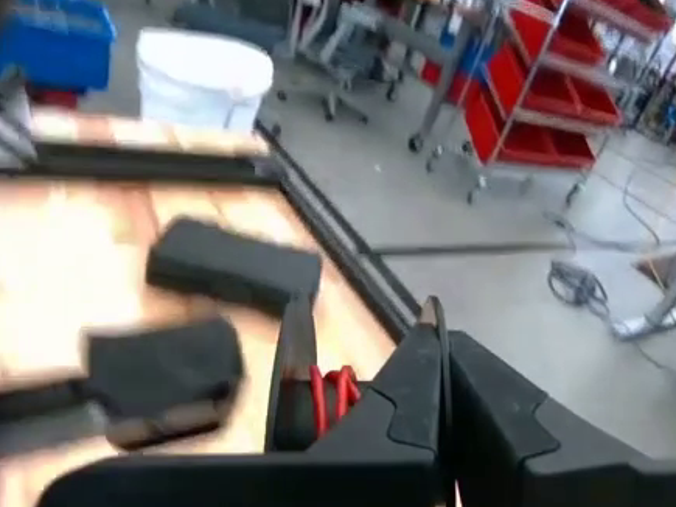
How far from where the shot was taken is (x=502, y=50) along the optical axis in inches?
115.54

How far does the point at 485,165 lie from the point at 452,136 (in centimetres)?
53.2

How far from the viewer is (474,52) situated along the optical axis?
3.180 m

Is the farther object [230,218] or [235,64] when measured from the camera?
[235,64]

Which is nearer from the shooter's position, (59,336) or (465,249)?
(59,336)

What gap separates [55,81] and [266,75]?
0.679m

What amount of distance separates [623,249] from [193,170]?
10.766 ft

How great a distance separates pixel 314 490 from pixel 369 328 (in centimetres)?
49.6

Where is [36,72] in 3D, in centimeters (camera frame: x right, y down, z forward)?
(-95.3, -57.6, 172.2)

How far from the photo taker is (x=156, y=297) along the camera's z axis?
47.8cm

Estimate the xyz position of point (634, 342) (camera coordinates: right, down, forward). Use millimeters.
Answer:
(1384, 417, 2199)

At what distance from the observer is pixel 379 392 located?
0.073m

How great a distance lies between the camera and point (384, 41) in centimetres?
374.2

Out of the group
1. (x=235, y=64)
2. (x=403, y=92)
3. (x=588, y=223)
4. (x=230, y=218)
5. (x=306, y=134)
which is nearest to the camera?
(x=230, y=218)

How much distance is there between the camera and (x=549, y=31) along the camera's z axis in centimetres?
261.0

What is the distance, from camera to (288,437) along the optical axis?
0.104m

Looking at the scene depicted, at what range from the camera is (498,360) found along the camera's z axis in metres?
0.085

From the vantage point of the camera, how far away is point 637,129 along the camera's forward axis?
513.9cm

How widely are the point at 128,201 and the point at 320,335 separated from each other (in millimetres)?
277

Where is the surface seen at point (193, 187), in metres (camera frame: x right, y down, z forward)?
(-0.181, -0.083, 0.664)

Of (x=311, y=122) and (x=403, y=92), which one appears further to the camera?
(x=403, y=92)

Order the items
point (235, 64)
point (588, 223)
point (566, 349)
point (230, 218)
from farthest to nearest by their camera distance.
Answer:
point (588, 223)
point (566, 349)
point (235, 64)
point (230, 218)

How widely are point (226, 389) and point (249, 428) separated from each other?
0.852ft
